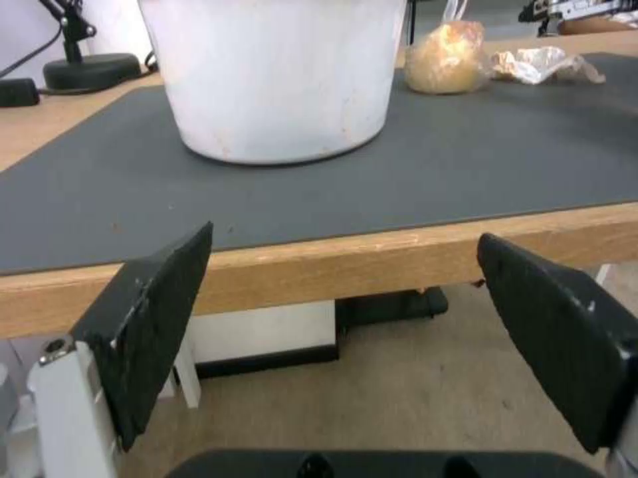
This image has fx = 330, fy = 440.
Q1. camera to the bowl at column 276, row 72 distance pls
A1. About 0.197m.

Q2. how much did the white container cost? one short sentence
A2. i can't tell what it cost from a photo.

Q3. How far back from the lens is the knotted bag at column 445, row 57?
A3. I'd say 0.353m.

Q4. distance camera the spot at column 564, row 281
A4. Depth: 0.085m.

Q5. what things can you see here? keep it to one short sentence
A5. there's a white tub, a tied plastic bag with something yellowish in it, a crumpled wrapper, a black stand with a cable, and a table with a dark grey top.

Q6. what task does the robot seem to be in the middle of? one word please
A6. cleanup

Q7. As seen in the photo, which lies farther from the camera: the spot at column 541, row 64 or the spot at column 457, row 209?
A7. The spot at column 541, row 64 is farther.

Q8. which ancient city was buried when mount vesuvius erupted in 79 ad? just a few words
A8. pompeii, in roman italy

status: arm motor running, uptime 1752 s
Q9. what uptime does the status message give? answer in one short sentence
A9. the uptime is 1752 s.

